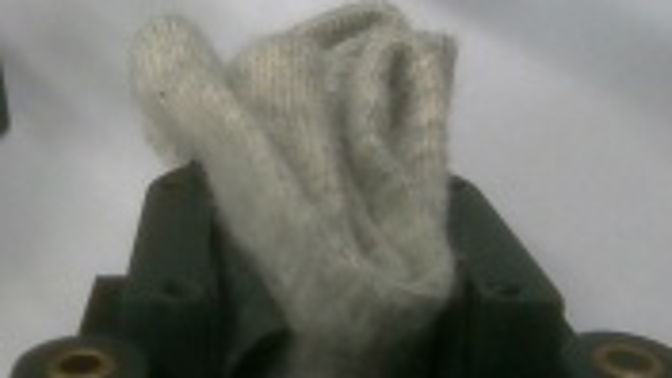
In camera coordinates, the balled-up grey sock seen at (x=334, y=234) has a depth of 3.2 inches.
The camera's distance to the point at (x=295, y=330) comes out to 3.2 inches.
Looking through the camera, the point at (x=315, y=257) is about 3.1 inches away.
The distance from the camera to the point at (x=273, y=131) is 3.4 inches.
The point at (x=563, y=326) has a depth from the camera of 2.9 inches.
Looking through the camera, the point at (x=280, y=341) is about 3.2 inches away.
distance from the balled-up grey sock seen at (x=334, y=234) to the point at (x=414, y=273) is roughly 0.3 inches
